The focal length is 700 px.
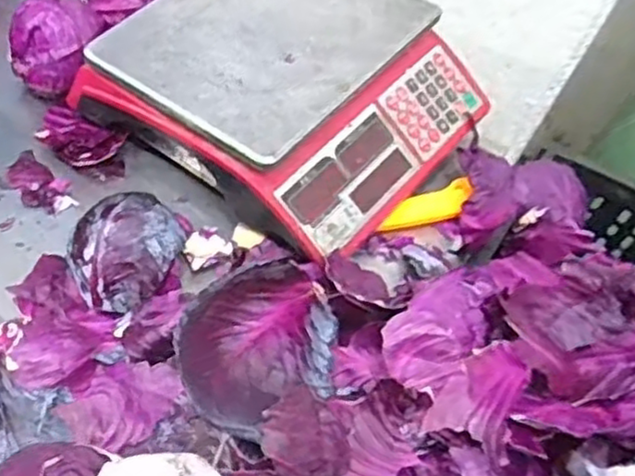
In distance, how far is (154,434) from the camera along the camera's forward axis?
1.629 ft

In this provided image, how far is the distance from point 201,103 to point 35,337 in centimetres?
25.0

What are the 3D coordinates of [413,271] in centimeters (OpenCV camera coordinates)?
(8.0, 3.2, 67.4)

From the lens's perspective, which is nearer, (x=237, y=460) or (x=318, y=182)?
(x=237, y=460)

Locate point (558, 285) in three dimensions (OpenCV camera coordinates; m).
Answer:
(0.177, 0.039, 0.598)

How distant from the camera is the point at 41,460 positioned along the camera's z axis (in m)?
0.308

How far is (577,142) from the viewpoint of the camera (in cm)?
168.8

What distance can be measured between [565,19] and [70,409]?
0.994 m

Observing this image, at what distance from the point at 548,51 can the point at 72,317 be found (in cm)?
93.9

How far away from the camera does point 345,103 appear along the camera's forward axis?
0.666 meters

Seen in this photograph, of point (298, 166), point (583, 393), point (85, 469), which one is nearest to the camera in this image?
point (85, 469)

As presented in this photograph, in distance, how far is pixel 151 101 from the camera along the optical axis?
2.041ft

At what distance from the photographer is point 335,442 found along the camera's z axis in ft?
1.635

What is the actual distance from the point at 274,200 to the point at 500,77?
80.1 centimetres

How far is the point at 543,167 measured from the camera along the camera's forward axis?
84.0 centimetres

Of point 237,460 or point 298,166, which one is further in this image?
point 298,166

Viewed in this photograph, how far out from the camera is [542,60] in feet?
4.106

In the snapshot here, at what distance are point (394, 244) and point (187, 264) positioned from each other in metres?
0.196

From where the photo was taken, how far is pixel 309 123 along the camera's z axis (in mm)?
633

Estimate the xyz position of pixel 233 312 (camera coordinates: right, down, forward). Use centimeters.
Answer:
(-6.5, 5.6, 52.1)

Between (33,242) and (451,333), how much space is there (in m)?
0.373

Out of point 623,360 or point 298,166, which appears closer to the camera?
point 623,360

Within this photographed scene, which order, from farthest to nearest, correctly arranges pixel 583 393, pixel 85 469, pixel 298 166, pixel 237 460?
pixel 298 166 > pixel 583 393 > pixel 237 460 > pixel 85 469
